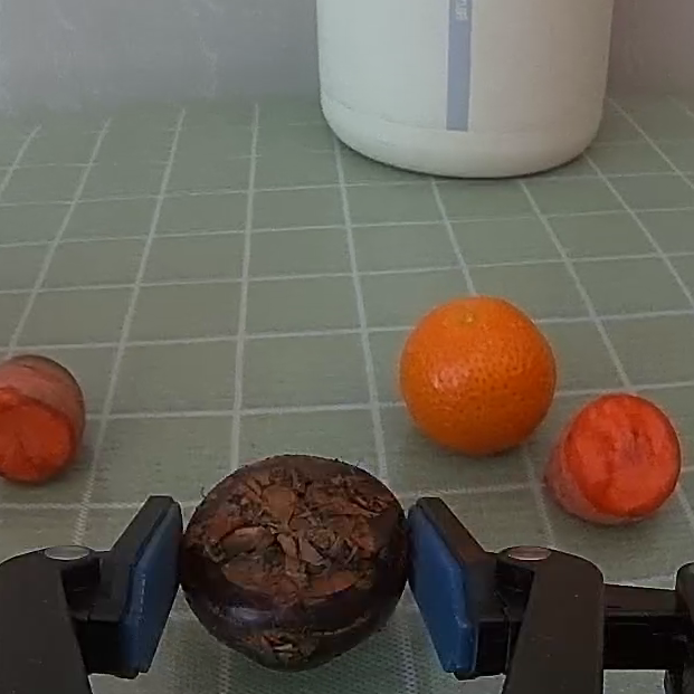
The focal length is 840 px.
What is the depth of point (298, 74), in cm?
43.5
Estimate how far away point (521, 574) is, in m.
0.099
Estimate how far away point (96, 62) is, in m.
0.433
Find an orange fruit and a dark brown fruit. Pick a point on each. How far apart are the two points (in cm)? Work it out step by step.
Orange fruit: at (474, 373), depth ≈ 18.9 cm
Dark brown fruit: at (294, 555), depth ≈ 12.5 cm
Offset across the image ≈ 4.7 cm
Depth offset = 18.9 - 12.5 = 6.4 cm
Straight-line distance = sqrt(offset across the image^2 + depth offset^2) = sqrt(4.7^2 + 6.4^2) = 7.9 cm
